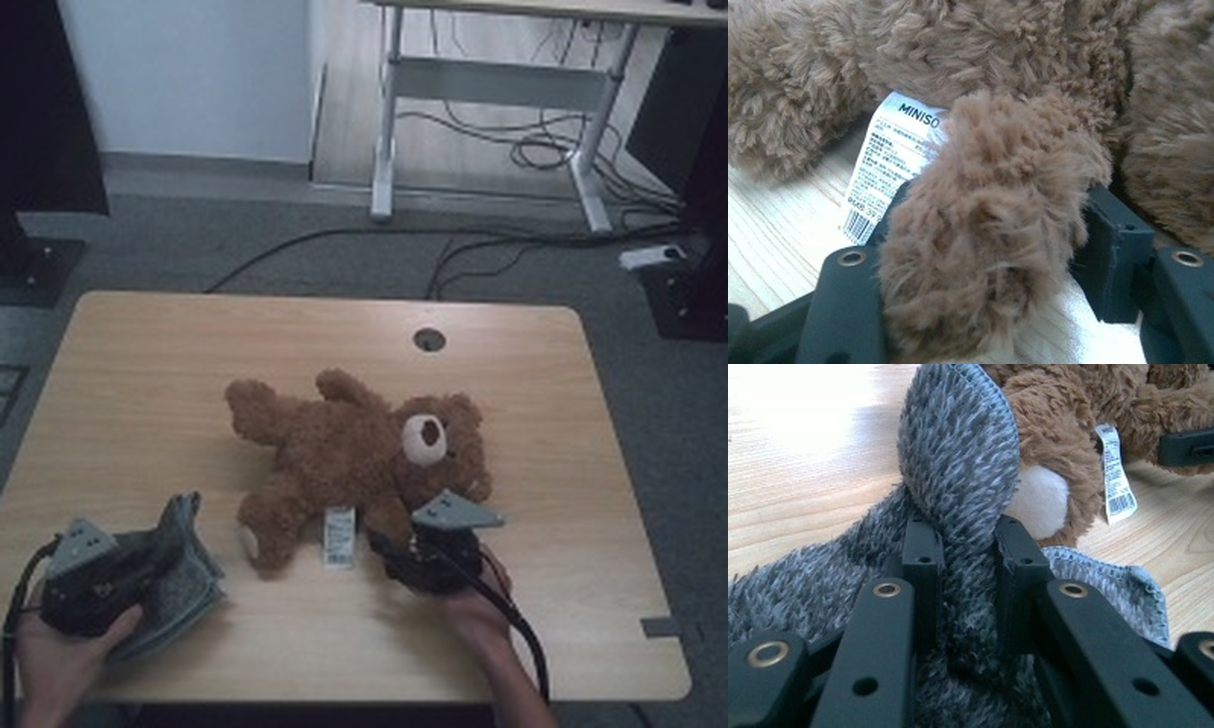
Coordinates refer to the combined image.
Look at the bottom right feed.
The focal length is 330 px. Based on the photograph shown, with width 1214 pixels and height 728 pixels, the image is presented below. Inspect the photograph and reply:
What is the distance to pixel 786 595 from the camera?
0.320ft

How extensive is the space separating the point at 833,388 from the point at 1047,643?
287 millimetres

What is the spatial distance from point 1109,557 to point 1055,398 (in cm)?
10.9

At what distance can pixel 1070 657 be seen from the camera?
0.208ft

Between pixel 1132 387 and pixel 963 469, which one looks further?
pixel 1132 387

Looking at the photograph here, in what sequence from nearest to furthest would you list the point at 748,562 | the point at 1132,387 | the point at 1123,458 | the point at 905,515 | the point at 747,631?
the point at 747,631
the point at 905,515
the point at 748,562
the point at 1132,387
the point at 1123,458

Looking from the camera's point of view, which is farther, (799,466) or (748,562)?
(799,466)

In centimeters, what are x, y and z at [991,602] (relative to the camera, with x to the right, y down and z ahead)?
(0.6, 1.6, 9.6)

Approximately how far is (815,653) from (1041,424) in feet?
0.522

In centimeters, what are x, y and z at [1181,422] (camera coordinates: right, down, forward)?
(15.9, -9.4, 26.4)

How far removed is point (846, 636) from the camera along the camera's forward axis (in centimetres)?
5.9

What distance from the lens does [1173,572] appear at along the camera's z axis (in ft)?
0.773

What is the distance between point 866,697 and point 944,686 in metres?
0.047

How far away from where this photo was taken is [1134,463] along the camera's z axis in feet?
1.031

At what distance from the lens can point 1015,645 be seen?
0.289ft

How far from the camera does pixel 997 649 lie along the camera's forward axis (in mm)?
91

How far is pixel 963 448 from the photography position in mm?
97
